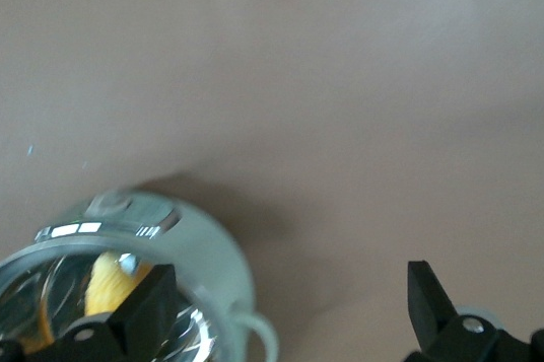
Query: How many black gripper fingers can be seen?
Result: Two
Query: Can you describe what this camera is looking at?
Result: A pale green container with a shiny, reflective interior sits at the lower left on a plain beige surface, with something yellow visible inside it. Two black gripper fingers reach in from the bottom of the view. The rest of the surface is mostly empty, apart from soft shadows.
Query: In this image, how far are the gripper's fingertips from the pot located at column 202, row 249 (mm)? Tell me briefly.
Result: roughly 241 mm
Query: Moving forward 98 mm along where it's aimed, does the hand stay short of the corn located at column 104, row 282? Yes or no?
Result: Yes
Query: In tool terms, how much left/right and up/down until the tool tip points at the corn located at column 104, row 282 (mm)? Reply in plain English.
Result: 174 mm left and 96 mm down to line up with the corn located at column 104, row 282.
